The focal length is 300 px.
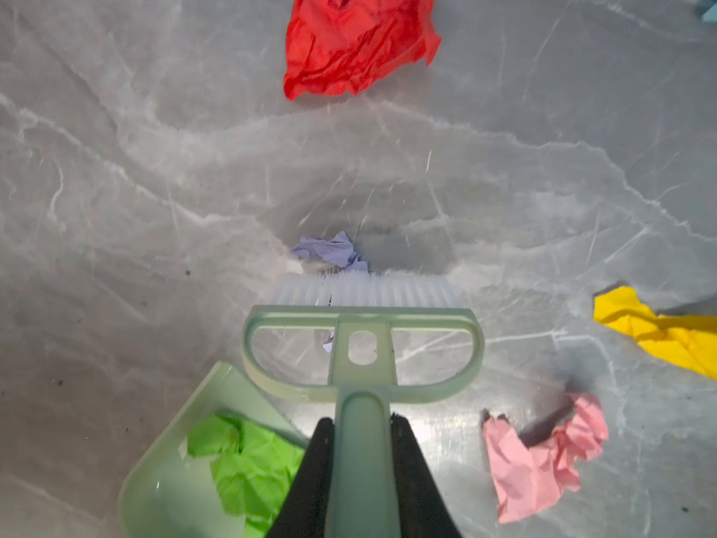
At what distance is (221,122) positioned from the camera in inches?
7.82

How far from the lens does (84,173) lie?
8.36 inches

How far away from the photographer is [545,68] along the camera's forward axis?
17.4cm

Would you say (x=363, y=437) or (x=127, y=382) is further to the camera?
(x=127, y=382)

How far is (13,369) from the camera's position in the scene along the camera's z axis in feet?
0.75

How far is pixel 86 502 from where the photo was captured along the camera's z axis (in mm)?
230

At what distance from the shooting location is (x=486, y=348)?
189 mm

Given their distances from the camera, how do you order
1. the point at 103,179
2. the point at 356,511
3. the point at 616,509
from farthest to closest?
the point at 103,179, the point at 616,509, the point at 356,511

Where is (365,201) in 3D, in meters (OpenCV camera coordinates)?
(0.005, -0.041, 0.191)

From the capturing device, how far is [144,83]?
0.20m

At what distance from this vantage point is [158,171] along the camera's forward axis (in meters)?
0.21

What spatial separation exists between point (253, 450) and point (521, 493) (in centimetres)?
16.9

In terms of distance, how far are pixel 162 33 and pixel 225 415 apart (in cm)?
24.3

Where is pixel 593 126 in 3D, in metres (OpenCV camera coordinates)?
(0.139, -0.079, 0.173)

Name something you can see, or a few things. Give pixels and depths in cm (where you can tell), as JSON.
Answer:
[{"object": "brush", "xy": [362, 377]}, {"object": "table", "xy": [129, 187], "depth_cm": 20.9}]

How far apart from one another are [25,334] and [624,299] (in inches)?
16.00

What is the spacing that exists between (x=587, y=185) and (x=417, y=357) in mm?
141

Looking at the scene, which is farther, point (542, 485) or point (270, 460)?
point (270, 460)
